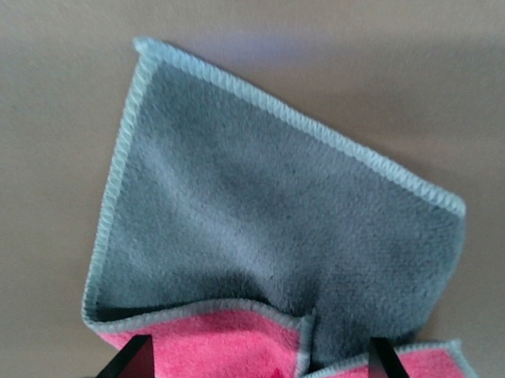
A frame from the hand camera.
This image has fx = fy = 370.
Can you see if the towel located at [236, 198] is left of the fingertips?
yep
